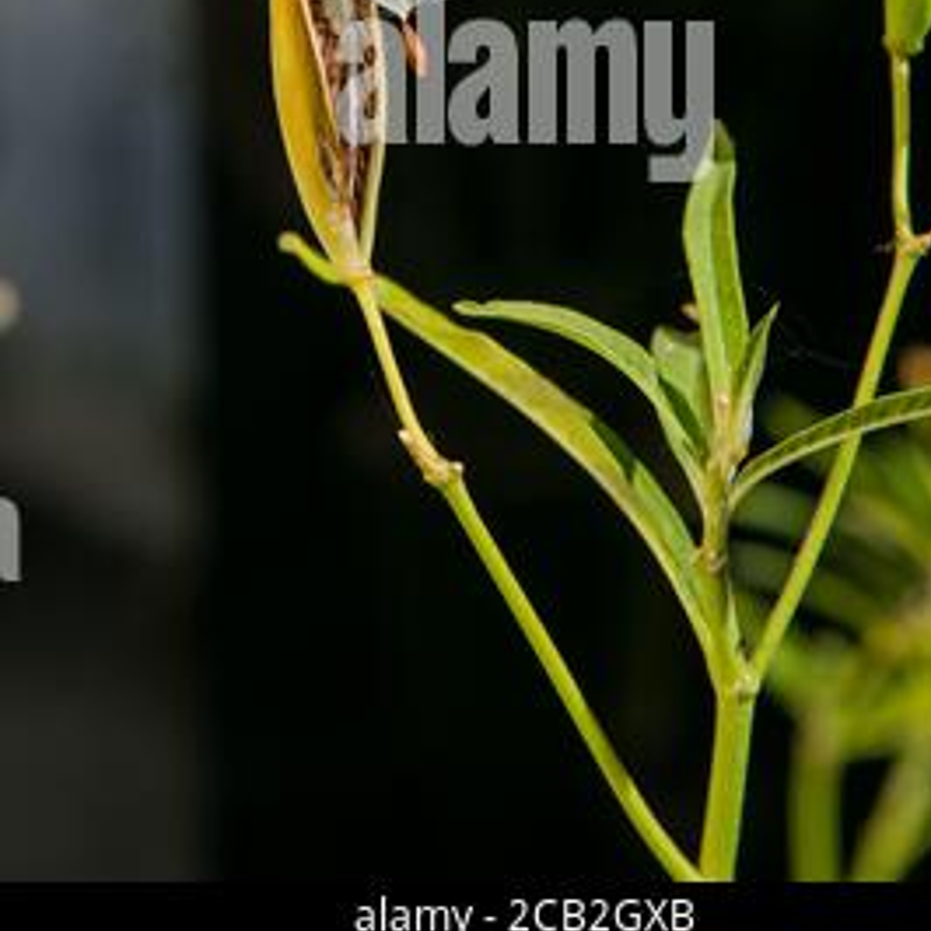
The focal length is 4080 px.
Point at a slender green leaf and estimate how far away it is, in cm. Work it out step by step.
Location: (568, 439)
Edges: (379, 278), (705, 621)
Apparent size = √((705 − 379)² + (621 − 278)²) = 473 px
Physical size ≈ 5.1 cm
Depth = focal length × physical size / apparent size = 4080 × 5.1 / 473 = 44.0 cm
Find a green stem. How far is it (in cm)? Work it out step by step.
Location: (866, 372)
Edges: (761, 673), (908, 71)
Apparent size = √((908 − 761)² + (673 − 71)²) = 620 px
Physical size ≈ 6.6 cm
Depth = focal length × physical size / apparent size = 4080 × 6.6 / 620 = 43.4 cm
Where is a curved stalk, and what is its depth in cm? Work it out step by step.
Location: (519, 600)
Edges: (351, 285), (680, 880)
Apparent size = √((680 − 351)² + (880 − 285)²) = 680 px
Physical size ≈ 7.2 cm
Depth = focal length × physical size / apparent size = 4080 × 7.2 / 680 = 43.2 cm
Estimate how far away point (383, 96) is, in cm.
42.6
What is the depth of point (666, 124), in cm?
47.1
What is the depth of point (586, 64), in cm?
47.6
